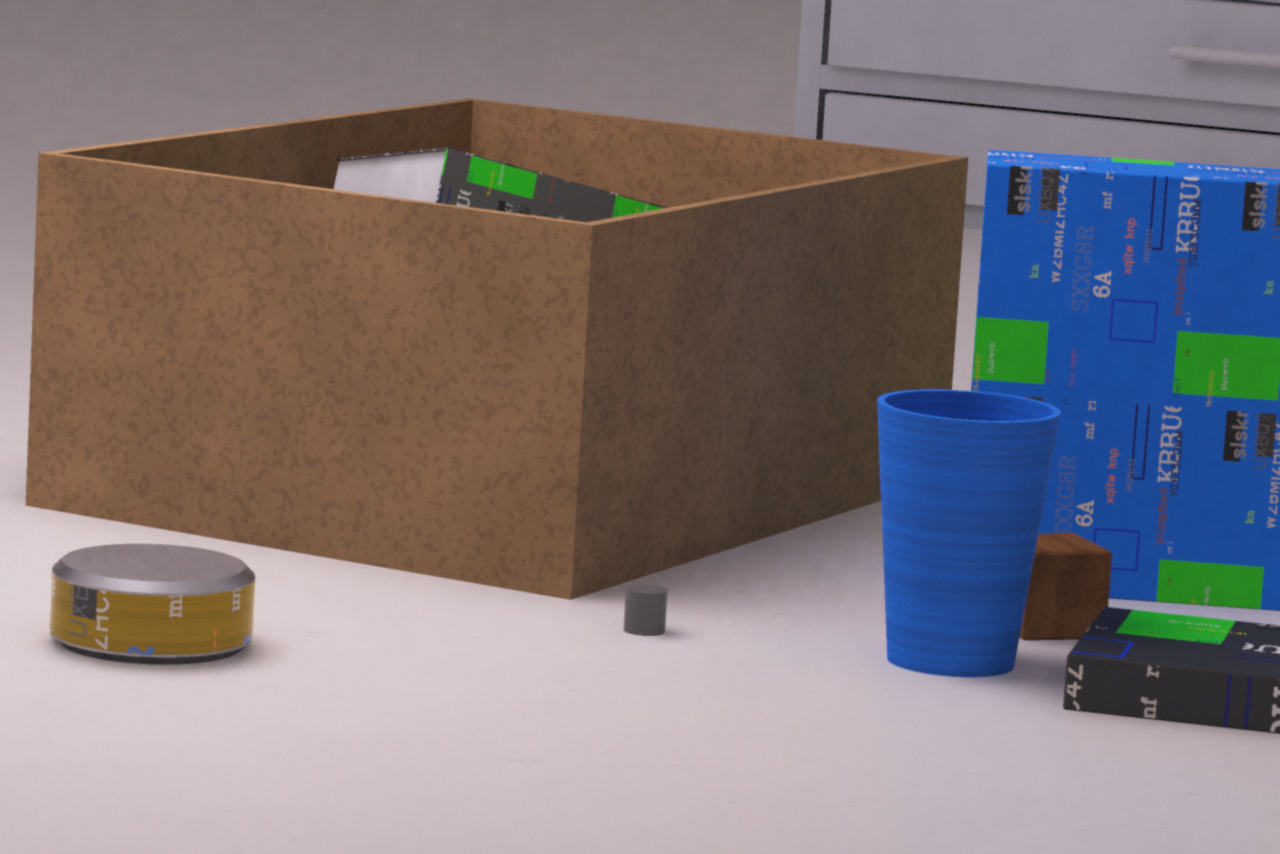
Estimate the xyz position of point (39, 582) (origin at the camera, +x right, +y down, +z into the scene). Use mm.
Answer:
(-266, 69, 2111)

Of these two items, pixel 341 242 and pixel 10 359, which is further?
pixel 10 359

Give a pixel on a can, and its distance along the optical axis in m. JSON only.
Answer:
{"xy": [152, 603], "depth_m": 1.959}

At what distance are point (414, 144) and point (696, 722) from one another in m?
0.689

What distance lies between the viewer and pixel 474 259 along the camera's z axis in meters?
2.143

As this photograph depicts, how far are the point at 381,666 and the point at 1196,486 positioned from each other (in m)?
0.429

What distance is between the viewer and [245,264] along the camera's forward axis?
220.2cm

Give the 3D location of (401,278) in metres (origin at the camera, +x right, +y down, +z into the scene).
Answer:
(-0.108, -0.067, 2.162)

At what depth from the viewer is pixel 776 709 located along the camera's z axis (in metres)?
1.954

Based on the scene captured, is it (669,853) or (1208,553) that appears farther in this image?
(1208,553)

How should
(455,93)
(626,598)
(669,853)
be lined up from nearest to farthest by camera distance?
(669,853), (626,598), (455,93)

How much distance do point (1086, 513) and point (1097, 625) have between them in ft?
0.571

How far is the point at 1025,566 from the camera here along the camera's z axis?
2035 mm

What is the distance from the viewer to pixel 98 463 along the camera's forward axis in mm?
2256

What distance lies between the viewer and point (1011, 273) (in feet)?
7.187

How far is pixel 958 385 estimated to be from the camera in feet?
9.169

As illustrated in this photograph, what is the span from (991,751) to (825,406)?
468 mm

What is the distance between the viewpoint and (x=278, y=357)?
2200mm
